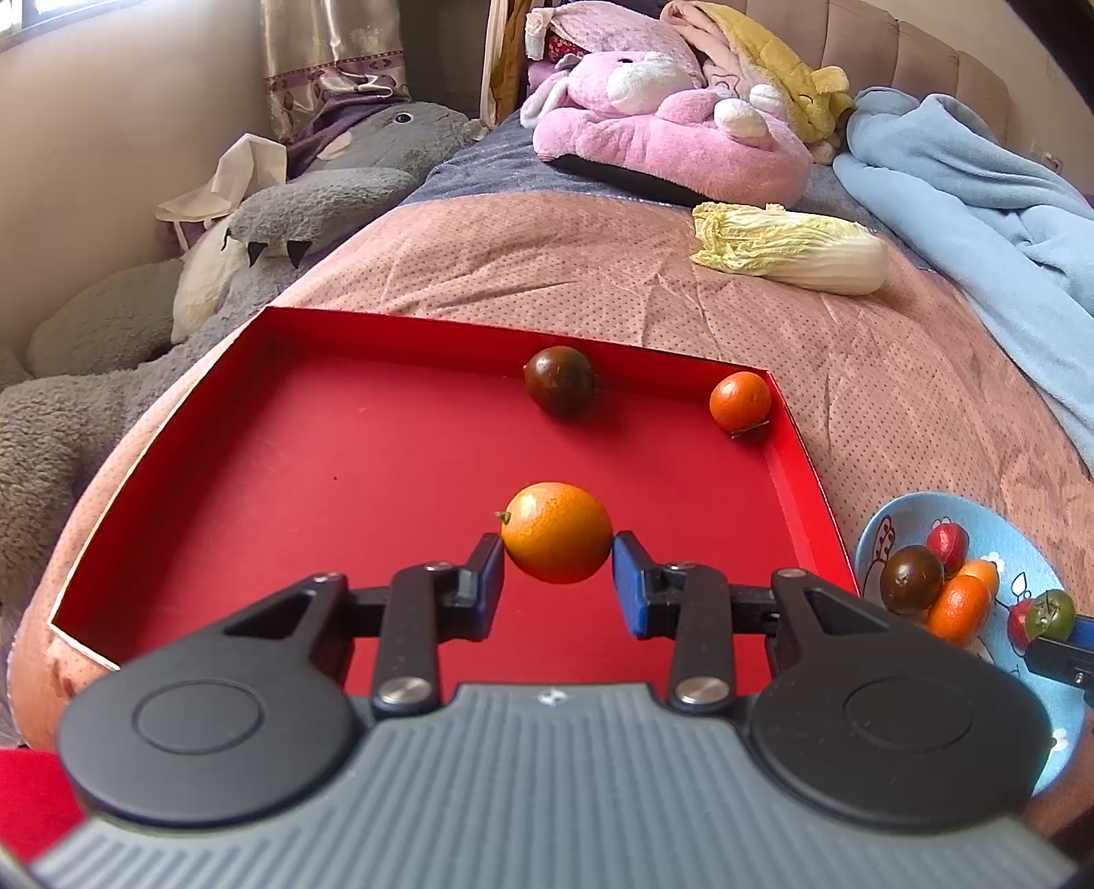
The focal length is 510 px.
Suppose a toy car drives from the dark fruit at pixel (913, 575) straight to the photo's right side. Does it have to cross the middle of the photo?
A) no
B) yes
A) no
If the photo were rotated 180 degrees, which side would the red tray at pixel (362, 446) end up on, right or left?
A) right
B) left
A) right
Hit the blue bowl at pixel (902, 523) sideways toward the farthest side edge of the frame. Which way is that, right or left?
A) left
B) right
A) left
